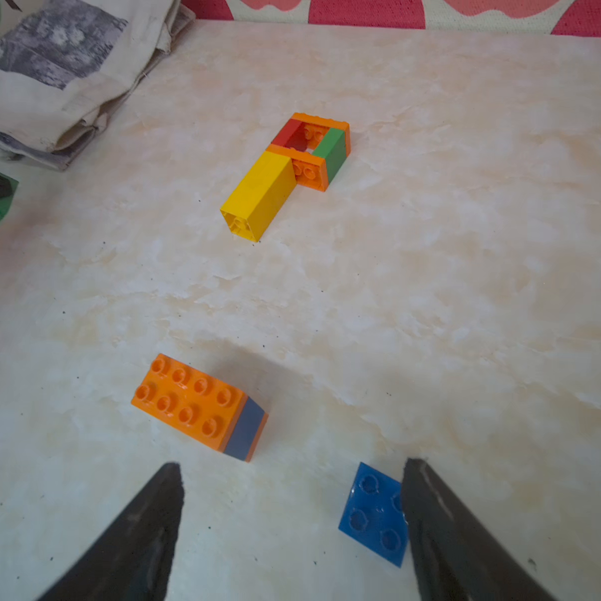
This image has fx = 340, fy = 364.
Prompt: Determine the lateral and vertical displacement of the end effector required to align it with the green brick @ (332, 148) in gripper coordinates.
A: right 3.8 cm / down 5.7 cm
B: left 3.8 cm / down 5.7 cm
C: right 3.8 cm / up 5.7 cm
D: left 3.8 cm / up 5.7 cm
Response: C: right 3.8 cm / up 5.7 cm

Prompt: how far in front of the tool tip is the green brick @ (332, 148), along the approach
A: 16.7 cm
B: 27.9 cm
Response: B: 27.9 cm

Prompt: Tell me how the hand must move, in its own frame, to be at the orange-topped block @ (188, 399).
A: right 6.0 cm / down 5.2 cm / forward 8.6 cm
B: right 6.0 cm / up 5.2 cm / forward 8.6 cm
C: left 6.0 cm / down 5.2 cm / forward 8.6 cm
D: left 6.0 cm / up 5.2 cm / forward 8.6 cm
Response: C: left 6.0 cm / down 5.2 cm / forward 8.6 cm

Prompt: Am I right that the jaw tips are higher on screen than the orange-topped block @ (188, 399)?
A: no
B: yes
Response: A: no

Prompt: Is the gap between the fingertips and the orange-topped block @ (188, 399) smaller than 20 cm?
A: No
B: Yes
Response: B: Yes

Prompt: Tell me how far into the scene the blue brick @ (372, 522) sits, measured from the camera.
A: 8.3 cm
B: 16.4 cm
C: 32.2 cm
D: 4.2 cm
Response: B: 16.4 cm

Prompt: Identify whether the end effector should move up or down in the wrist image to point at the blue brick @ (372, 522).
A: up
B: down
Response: B: down

